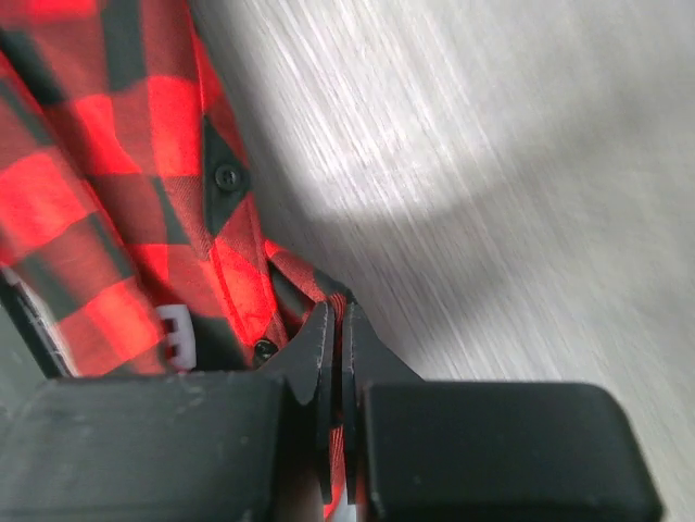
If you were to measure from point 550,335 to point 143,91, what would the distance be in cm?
22.4

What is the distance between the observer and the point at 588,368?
213 mm

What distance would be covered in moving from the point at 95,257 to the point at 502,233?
21.0cm

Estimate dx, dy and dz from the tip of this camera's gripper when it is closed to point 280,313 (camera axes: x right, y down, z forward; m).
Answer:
(-0.028, 0.006, 0.041)

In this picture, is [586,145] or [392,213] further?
[392,213]

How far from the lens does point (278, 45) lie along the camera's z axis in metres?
0.221

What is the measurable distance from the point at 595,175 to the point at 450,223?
0.225 feet

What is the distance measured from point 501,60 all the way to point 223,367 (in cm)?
20.0

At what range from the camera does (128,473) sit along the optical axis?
30 millimetres

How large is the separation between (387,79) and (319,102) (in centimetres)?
3.7

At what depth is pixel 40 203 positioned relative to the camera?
0.718 feet

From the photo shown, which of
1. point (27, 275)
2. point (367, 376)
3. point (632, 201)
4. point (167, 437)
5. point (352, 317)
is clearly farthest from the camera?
point (27, 275)

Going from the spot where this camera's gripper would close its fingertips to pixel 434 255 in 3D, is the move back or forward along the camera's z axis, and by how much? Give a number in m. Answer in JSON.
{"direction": "forward", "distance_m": 0.073}

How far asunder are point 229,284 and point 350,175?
0.085 metres

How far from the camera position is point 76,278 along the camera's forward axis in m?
0.225

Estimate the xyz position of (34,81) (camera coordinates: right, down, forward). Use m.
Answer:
(-0.158, -0.090, 0.211)

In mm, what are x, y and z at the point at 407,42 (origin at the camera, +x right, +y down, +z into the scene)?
(28, -104, 203)

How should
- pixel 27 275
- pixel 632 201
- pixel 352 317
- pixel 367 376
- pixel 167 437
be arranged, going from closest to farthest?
pixel 167 437
pixel 367 376
pixel 352 317
pixel 632 201
pixel 27 275

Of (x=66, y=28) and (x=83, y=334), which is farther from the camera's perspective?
(x=83, y=334)

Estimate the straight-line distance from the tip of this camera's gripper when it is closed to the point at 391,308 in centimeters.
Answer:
9.0

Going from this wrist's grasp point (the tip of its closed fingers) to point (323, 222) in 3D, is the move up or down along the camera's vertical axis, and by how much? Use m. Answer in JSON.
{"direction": "up", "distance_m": 0.039}

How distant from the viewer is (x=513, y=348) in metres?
0.222

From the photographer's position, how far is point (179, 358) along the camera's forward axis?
220 millimetres

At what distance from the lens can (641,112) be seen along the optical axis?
0.182 metres

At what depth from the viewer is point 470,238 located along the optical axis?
215mm

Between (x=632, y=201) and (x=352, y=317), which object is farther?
(x=632, y=201)

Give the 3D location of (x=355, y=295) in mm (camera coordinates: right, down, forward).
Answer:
(4, 19, 240)
